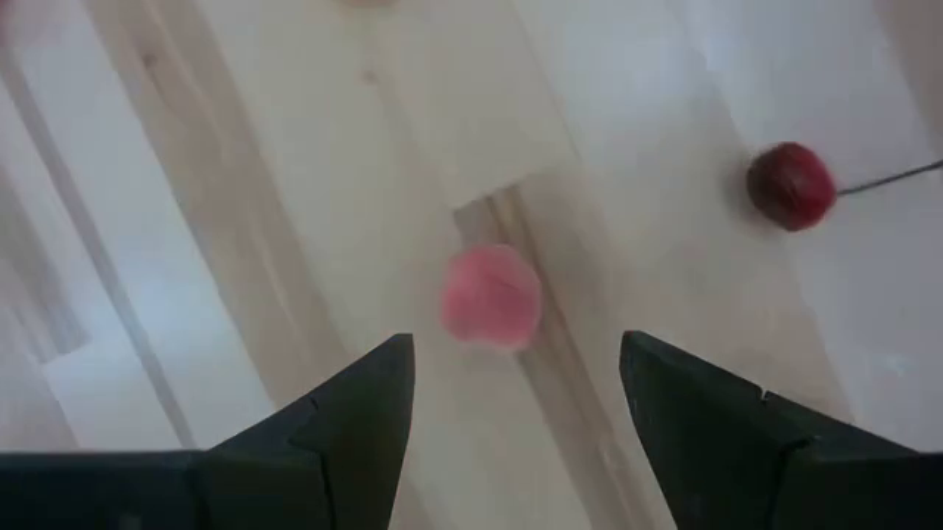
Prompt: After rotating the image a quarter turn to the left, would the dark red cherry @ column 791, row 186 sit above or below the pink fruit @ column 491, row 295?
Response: Above.

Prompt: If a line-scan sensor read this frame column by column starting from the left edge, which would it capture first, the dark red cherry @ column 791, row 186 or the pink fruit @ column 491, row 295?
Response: The pink fruit.

